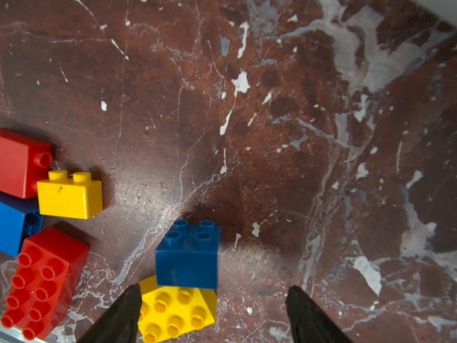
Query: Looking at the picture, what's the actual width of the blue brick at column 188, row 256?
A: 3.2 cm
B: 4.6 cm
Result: A: 3.2 cm
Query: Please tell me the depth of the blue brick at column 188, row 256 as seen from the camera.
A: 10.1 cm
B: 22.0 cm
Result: A: 10.1 cm
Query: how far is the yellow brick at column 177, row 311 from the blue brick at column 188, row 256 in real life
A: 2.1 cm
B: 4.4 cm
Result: B: 4.4 cm
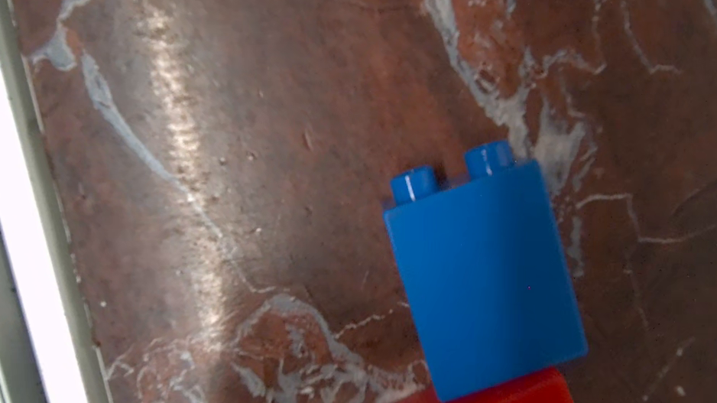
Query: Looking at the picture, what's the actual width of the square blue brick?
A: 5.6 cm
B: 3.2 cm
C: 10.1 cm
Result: B: 3.2 cm
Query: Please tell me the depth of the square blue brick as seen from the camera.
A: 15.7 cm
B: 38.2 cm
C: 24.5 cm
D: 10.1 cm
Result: D: 10.1 cm
